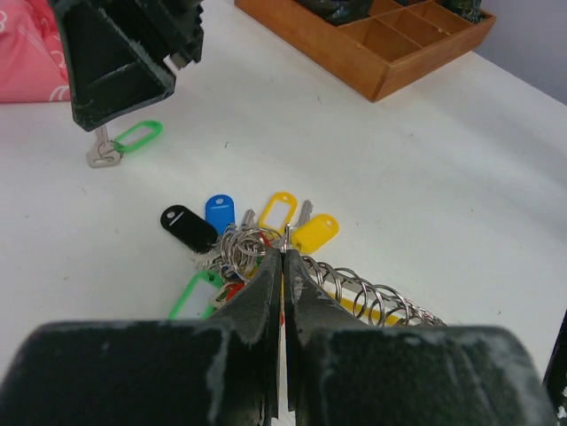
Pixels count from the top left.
Suppose the yellow tag @ (322, 228) got nudged directly toward the blue tag @ (219, 208). Would it move to the left or right in the image? Answer: Left
The arm nudges the black tag @ (198, 234) directly toward the yellow tag @ (322, 228). In which image direction does the black tag @ (198, 234) move, right or left? Answer: Right
Which way should the gripper drift, right or left, to bump into the wooden tray @ (381, 37)? Answer: Right
Turning the camera which way, right or left, would fail to move the black tag @ (198, 234) toward the centre of the frame? Answer: Right
